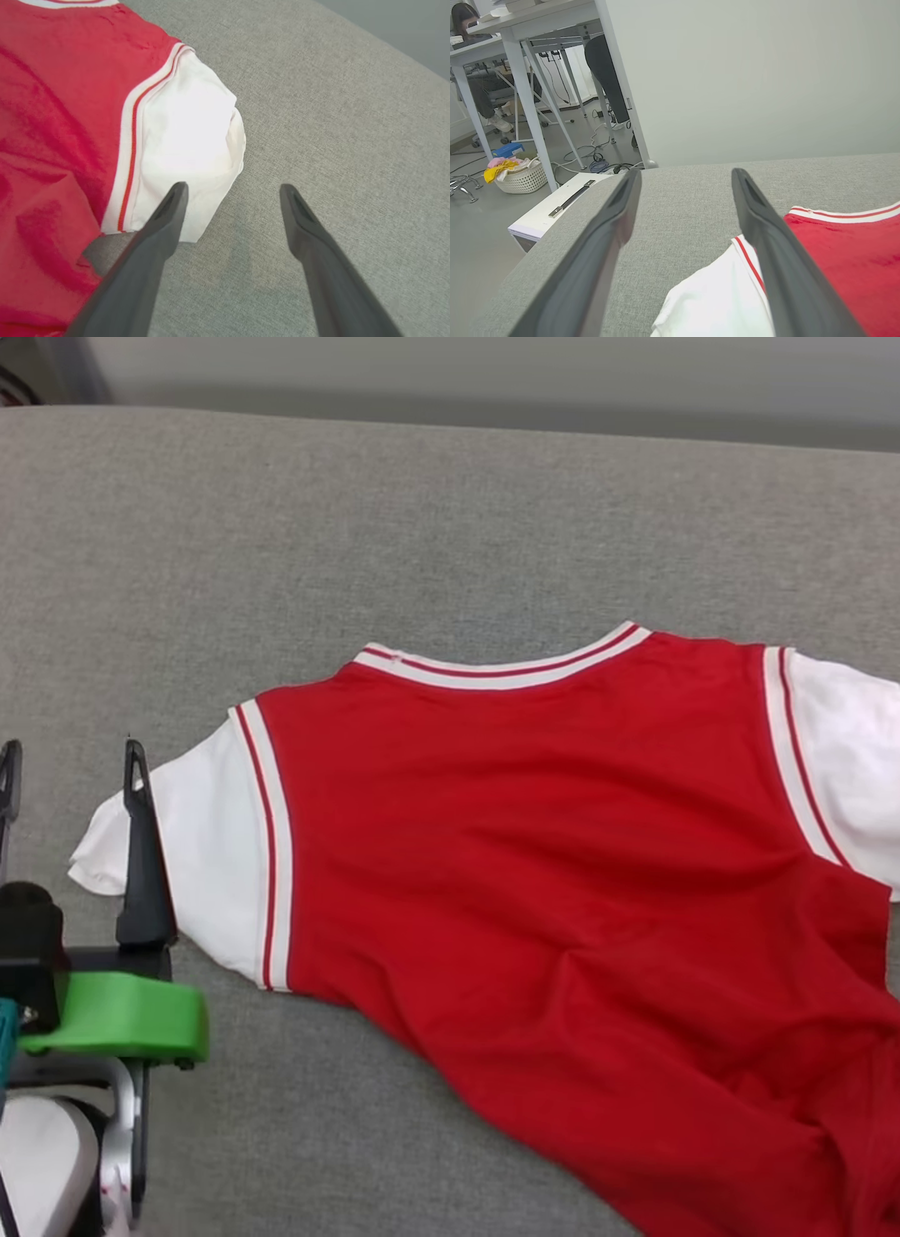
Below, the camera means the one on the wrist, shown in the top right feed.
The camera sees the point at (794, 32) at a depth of 47.8cm.
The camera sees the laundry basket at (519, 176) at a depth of 116.8cm.
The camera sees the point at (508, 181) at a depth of 117.1cm.
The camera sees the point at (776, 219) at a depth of 7.5cm.
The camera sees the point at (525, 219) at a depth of 74.2cm.
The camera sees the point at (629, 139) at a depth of 169.3cm.
